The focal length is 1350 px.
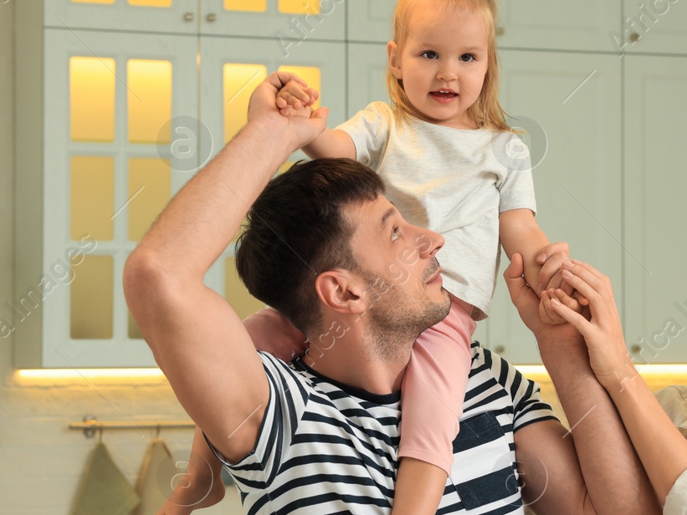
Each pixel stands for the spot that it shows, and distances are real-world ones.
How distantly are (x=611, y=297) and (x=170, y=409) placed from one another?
2.34 metres

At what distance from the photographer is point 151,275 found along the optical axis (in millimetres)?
1464

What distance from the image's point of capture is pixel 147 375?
396 cm

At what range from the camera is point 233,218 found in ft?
5.19

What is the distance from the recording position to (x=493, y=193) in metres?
2.06

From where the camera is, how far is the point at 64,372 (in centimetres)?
400

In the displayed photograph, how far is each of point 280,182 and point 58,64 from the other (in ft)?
6.65

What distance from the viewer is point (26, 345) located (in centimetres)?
382

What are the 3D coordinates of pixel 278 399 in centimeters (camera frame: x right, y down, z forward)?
(-8, 17, 161)

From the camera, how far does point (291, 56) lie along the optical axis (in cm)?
384

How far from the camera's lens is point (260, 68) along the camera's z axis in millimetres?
3833

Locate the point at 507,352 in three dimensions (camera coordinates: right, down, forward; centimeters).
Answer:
(48, 28, 394)

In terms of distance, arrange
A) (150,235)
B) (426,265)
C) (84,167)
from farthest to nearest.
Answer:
(84,167), (426,265), (150,235)

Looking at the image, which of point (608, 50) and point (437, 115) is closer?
point (437, 115)

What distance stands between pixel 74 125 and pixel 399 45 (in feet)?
5.78

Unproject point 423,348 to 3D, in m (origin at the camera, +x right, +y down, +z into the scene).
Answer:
(0.11, 0.12, 1.79)

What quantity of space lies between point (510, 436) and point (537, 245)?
32 cm

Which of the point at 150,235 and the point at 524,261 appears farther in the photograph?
the point at 524,261

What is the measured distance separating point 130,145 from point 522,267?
1951mm

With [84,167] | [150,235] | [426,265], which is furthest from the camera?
[84,167]

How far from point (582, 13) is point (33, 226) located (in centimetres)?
174

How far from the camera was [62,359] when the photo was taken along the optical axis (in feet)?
12.1
